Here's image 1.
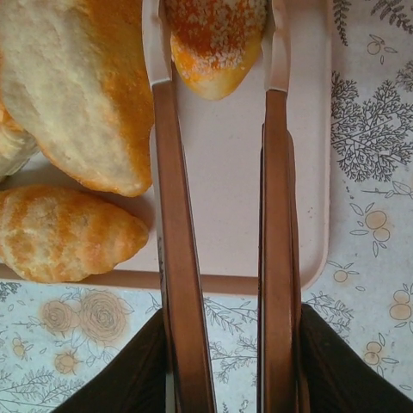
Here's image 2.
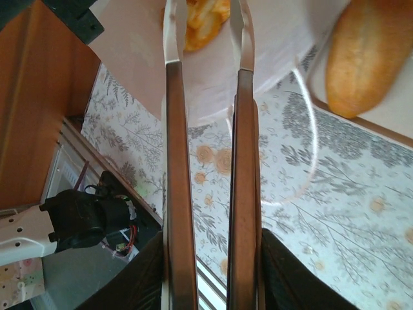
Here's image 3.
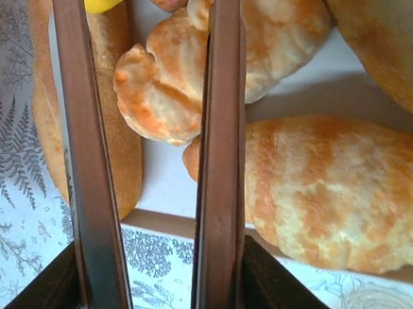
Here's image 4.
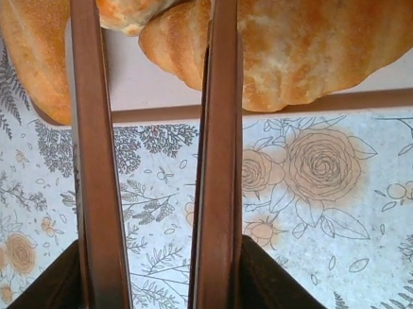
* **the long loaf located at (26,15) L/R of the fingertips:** left
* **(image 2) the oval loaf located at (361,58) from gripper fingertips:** 227 mm
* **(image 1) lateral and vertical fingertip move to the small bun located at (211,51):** 8 mm to the left, 68 mm up
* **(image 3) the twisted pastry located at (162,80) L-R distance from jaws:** 2 mm to the right
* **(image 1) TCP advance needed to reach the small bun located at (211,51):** 79 mm
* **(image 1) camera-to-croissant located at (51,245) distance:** 207 mm
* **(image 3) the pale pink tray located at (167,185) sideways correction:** 7 mm to the right
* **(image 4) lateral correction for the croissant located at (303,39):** right
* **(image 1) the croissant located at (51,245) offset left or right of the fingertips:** 110 mm to the left
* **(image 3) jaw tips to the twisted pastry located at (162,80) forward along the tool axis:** 103 mm
